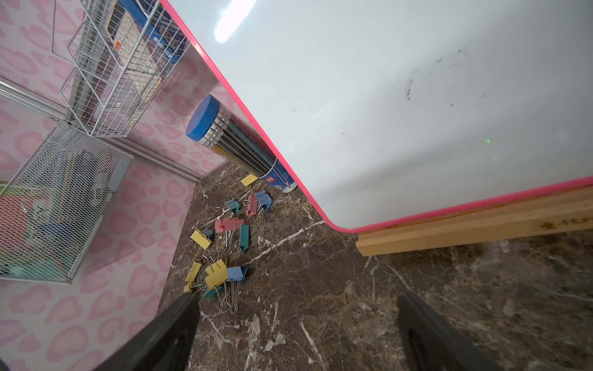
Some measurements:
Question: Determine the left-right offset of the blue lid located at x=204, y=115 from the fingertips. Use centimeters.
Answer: left 12.4 centimeters

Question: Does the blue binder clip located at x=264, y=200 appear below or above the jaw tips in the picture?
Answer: above

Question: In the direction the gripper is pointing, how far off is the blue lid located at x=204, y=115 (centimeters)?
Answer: 23.0 centimeters

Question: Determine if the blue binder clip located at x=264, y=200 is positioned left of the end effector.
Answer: yes

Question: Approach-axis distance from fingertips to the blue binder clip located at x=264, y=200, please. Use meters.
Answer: 0.323 meters

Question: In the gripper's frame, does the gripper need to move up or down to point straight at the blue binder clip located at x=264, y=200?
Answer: down

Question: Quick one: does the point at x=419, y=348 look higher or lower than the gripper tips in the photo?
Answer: lower

